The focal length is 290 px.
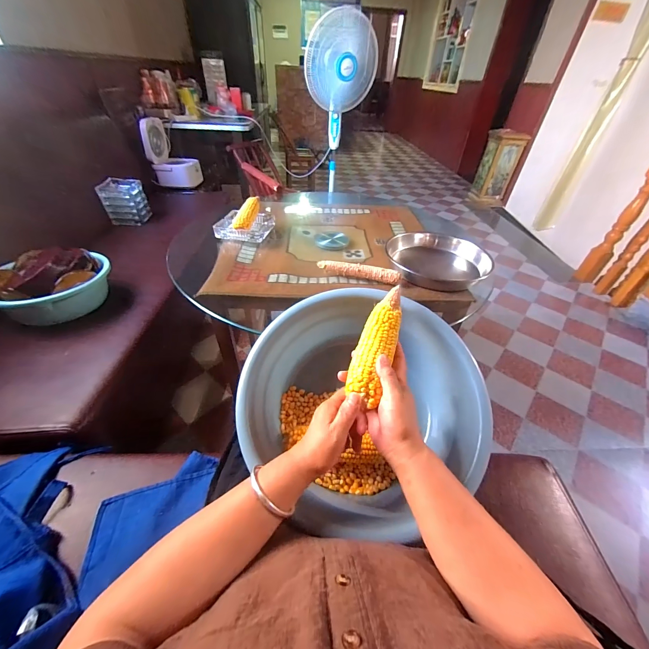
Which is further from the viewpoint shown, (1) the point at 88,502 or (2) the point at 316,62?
(2) the point at 316,62

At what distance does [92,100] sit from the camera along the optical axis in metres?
1.451

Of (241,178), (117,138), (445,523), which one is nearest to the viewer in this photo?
(445,523)

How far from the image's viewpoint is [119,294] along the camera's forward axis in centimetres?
99.6

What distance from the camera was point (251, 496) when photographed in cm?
30.9

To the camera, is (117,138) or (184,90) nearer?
(117,138)

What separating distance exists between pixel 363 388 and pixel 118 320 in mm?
921

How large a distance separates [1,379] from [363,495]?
857 mm

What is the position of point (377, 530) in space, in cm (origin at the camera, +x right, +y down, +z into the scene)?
(6.4, 25.0, 35.1)

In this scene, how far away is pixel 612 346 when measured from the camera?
5.118 ft

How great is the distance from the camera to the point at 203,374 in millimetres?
1273

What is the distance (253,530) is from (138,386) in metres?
0.728

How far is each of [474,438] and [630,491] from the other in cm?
104.3

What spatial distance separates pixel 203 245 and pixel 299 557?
1.072 meters

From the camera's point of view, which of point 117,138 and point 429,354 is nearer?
point 429,354

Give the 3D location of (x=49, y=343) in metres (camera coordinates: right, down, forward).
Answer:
(-0.756, 0.052, 0.795)

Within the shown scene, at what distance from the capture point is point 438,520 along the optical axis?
309 mm

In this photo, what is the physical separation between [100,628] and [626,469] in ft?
4.951

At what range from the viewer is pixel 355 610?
8.69 inches

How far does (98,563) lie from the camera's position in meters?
0.462

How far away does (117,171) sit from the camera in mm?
1673

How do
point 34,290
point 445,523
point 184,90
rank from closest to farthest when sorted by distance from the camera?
point 445,523 < point 34,290 < point 184,90

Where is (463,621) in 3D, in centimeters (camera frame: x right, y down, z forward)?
(11.0, 23.5, 22.8)
